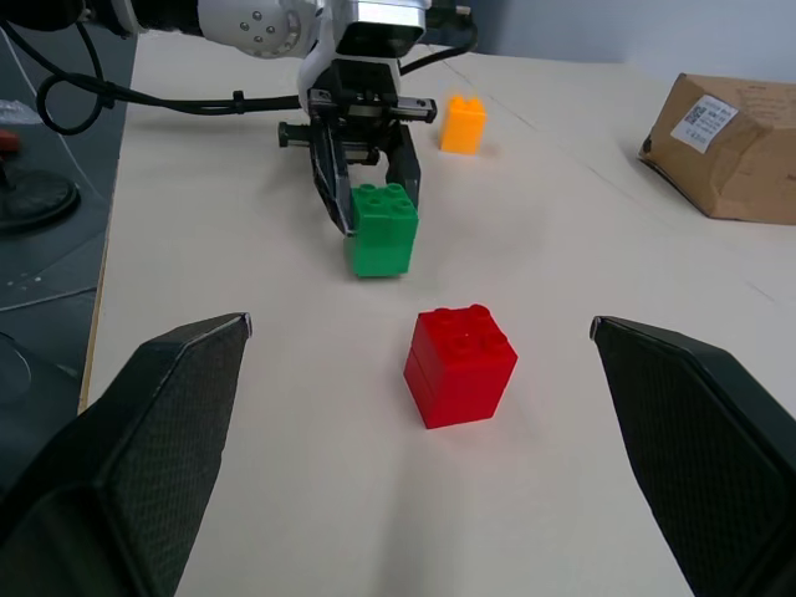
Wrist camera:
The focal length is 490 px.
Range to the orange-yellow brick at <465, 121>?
41.7 centimeters

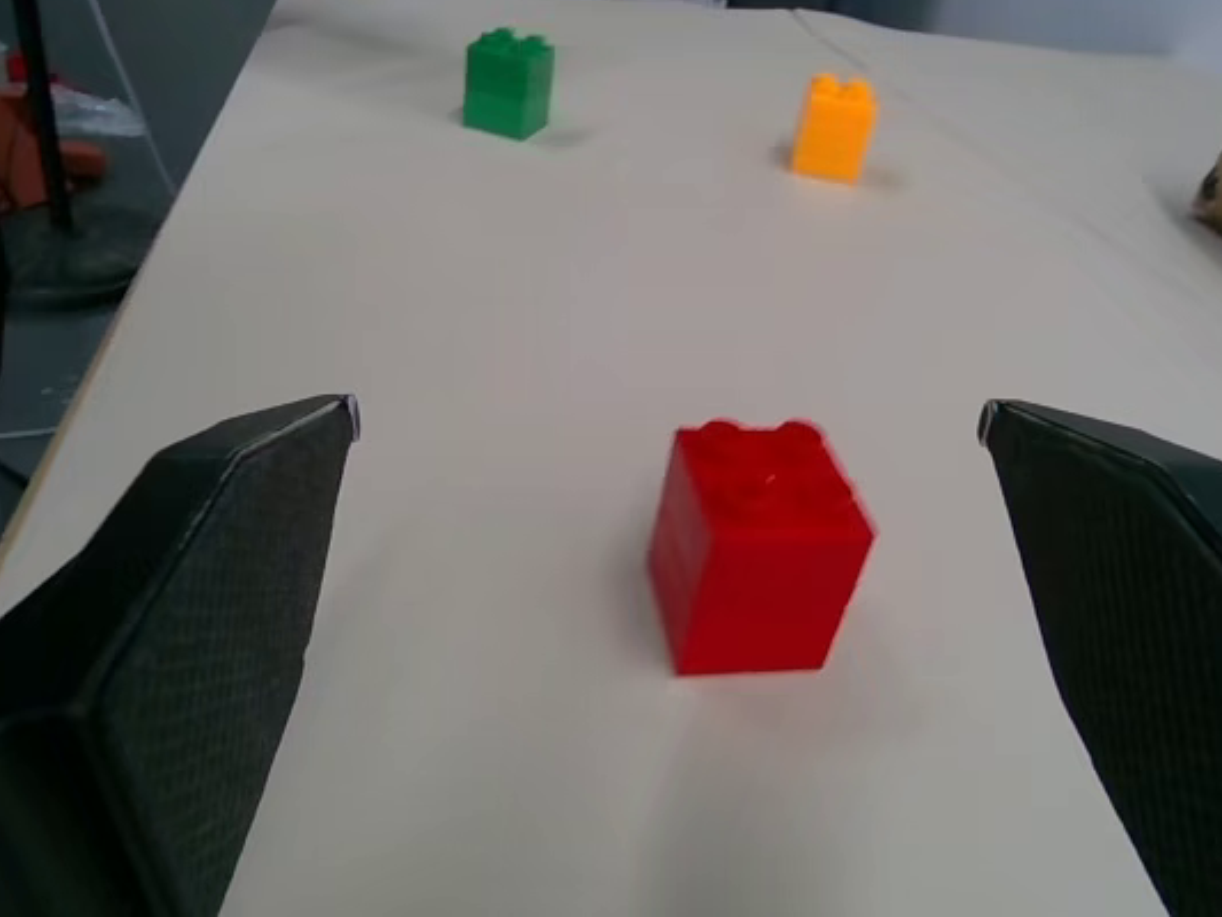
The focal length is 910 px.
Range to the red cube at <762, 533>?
16.1 centimeters

